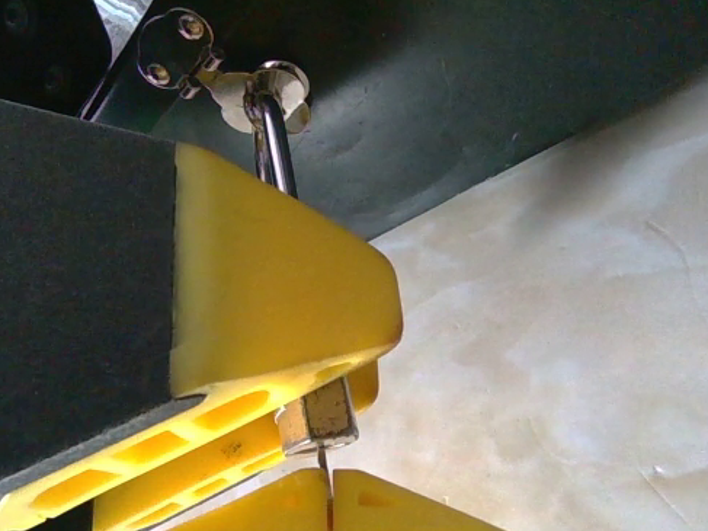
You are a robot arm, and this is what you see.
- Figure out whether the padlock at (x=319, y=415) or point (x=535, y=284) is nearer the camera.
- Closer: the padlock at (x=319, y=415)
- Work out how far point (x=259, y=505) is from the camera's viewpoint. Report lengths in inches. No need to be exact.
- About 3 in.
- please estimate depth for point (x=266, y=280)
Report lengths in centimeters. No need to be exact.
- Depth: 7 cm.
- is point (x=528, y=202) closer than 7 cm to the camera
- no
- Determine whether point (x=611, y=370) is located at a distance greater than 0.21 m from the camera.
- no
